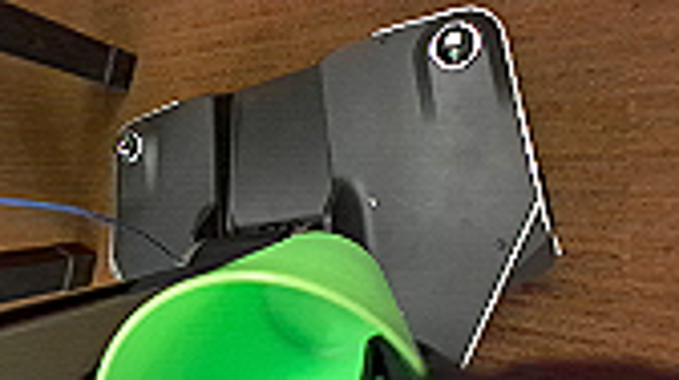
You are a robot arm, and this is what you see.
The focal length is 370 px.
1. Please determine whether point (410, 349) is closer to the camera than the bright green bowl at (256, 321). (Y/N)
Y
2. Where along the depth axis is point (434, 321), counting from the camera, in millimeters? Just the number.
400
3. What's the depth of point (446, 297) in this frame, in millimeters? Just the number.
399
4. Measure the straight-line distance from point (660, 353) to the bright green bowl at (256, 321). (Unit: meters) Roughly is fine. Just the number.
0.55
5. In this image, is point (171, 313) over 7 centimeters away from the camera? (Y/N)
Y
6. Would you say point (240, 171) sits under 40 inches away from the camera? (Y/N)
Y
